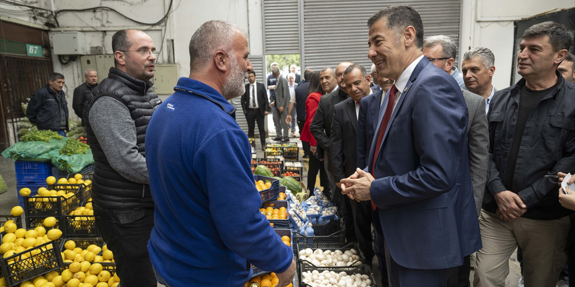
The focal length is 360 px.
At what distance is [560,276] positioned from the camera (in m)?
3.18

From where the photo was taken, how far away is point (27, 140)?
532cm

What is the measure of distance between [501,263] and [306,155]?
20.1 ft

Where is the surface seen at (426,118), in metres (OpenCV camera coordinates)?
(0.62, -0.11, 1.60)

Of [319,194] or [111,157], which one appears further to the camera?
[319,194]

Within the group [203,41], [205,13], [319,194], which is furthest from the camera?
[205,13]

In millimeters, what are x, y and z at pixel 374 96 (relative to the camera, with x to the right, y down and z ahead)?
(680, -369, 2805)

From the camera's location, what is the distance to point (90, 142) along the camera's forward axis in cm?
232

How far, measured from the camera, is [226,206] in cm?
132

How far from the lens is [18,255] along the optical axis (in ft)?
8.14

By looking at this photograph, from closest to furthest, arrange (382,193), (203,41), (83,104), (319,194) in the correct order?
(203,41) → (382,193) → (319,194) → (83,104)

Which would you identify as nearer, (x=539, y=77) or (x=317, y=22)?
(x=539, y=77)

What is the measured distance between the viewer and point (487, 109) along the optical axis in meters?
3.14

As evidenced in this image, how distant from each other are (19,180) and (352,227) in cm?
485

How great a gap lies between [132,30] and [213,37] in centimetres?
127

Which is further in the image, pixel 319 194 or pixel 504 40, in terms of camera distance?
pixel 504 40

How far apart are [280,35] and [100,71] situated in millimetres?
5786

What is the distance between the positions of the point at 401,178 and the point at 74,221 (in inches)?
117

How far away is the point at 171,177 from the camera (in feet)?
4.48

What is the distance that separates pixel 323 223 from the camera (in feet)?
14.1

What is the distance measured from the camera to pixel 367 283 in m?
2.94

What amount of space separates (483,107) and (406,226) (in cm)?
113

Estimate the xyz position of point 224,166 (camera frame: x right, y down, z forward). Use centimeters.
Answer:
(-23, 8, 129)
